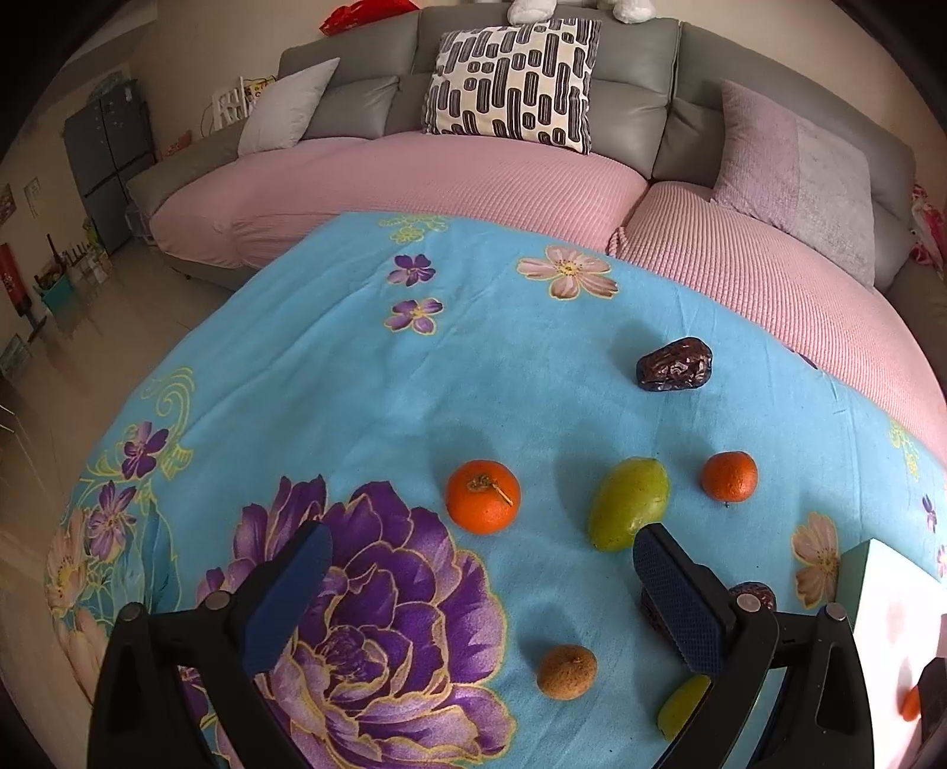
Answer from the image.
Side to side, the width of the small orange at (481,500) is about 0.034 m.
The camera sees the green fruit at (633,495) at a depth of 0.153 m.
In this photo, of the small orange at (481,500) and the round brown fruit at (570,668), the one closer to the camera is the round brown fruit.
